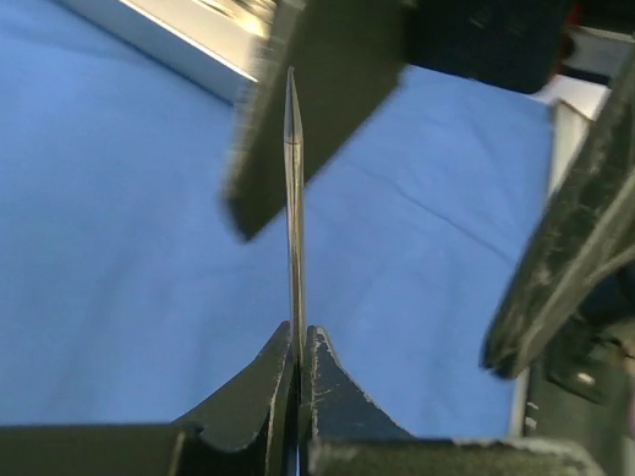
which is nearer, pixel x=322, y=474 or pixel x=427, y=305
pixel x=322, y=474
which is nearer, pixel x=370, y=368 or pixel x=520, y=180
pixel x=370, y=368
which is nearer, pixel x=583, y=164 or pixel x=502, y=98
pixel x=583, y=164
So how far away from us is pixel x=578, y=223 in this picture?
0.071 meters
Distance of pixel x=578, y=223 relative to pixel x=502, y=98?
0.575 meters
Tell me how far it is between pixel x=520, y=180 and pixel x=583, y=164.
0.503 meters
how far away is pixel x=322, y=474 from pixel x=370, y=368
0.342 meters
